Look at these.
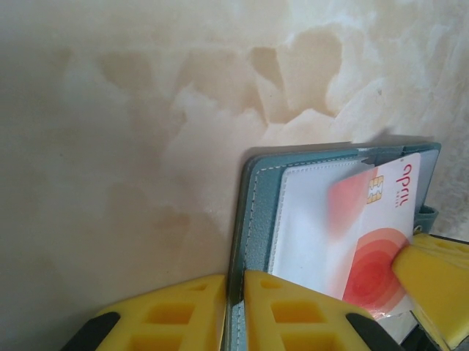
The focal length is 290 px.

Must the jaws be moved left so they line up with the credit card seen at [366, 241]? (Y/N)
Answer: N
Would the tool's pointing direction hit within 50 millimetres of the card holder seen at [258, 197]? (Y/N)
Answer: Y
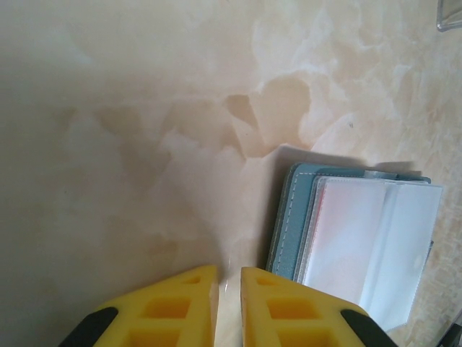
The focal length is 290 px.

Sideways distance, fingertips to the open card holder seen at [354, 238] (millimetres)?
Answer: Right by 57 millimetres
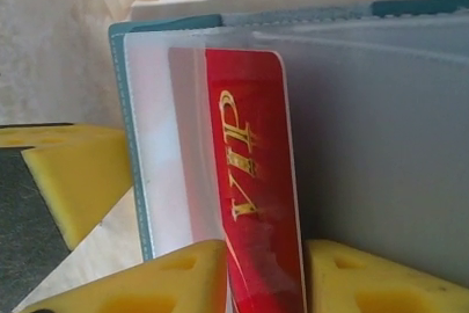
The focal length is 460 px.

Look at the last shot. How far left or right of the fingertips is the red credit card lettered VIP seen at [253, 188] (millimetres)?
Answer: Left by 3 millimetres
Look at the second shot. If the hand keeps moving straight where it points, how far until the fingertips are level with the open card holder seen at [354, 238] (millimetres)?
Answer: 34 millimetres
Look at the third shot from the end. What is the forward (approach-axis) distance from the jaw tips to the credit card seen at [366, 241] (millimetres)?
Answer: 35 millimetres
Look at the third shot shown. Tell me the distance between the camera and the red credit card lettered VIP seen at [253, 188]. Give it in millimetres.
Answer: 90 millimetres
